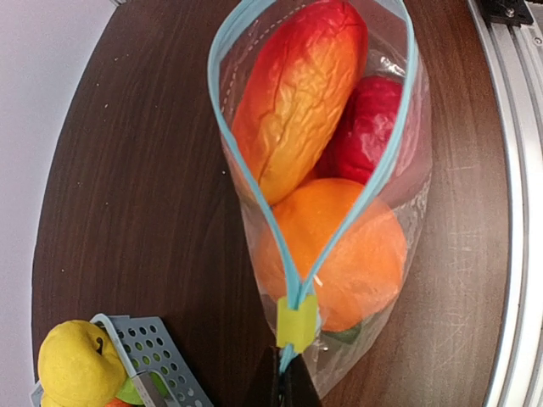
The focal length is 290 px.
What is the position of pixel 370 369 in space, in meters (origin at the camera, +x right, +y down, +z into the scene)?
(0.076, 0.131, 0.206)

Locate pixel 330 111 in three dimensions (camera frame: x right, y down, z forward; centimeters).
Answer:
(2.2, -4.2, 11.3)

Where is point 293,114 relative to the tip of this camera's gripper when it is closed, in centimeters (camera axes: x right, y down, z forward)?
(0.5, -9.2, 1.6)

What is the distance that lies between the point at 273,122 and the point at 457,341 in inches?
8.61

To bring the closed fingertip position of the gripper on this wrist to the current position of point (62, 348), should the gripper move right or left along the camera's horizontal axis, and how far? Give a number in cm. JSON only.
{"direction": "left", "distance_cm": 16.1}

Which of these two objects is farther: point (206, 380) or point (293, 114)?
point (206, 380)

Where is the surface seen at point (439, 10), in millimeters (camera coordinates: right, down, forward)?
(188, -236, 240)

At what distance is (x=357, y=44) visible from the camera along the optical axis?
0.111 meters

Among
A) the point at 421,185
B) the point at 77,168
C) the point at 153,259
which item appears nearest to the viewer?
the point at 421,185

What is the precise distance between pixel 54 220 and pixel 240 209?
0.380 m

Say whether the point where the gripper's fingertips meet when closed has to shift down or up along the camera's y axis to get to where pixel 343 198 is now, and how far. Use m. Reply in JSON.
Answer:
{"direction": "up", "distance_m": 0.058}

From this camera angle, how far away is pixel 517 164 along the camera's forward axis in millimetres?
192

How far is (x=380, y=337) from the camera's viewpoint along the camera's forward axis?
0.686ft

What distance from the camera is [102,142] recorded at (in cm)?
38.0

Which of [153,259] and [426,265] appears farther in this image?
[153,259]

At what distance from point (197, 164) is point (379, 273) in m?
0.241

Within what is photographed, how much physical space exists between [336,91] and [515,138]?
0.695 feet

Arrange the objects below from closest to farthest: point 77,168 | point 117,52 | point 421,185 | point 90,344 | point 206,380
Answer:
point 90,344
point 421,185
point 206,380
point 77,168
point 117,52

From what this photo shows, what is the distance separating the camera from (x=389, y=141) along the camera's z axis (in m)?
0.130

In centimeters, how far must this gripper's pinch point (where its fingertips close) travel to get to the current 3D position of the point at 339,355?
14.0

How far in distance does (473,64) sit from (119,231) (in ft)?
1.491

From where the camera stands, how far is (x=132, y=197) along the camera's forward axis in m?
0.328

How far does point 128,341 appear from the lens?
0.213m

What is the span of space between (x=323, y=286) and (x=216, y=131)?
24.2cm

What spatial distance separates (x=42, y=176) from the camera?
1.451 ft

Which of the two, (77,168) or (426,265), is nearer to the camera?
(426,265)

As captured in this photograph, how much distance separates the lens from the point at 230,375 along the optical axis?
0.244 m
